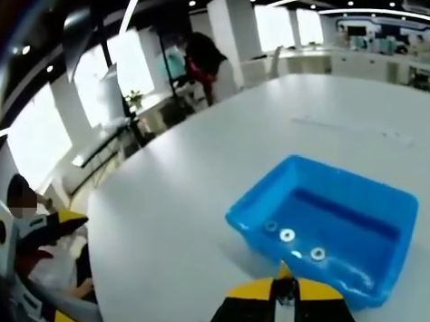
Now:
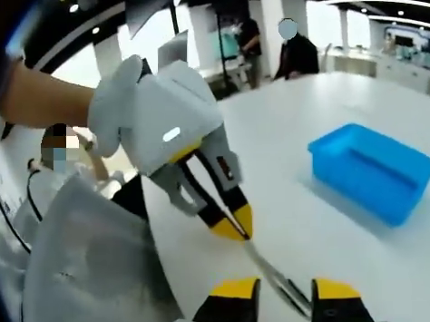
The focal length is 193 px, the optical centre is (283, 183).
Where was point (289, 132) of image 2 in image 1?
[223, 173]
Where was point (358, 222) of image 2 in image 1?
hidden
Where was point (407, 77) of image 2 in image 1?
[364, 66]
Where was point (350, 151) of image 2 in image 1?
[297, 194]
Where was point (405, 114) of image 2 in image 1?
[369, 114]
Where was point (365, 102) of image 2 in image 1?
[318, 107]
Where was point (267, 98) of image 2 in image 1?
[206, 124]
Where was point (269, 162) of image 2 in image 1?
[197, 227]
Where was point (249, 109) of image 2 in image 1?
[186, 143]
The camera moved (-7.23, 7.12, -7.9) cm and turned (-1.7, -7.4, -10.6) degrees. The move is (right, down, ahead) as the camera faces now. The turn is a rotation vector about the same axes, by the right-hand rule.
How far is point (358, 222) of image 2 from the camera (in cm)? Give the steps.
Same point in image 1: hidden, so can't triangulate
Depth: about 22.8 cm
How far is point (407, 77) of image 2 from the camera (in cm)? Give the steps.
Same point in image 1: (364, 66)
Lens distortion: too large to triangulate
Depth: about 175.6 cm
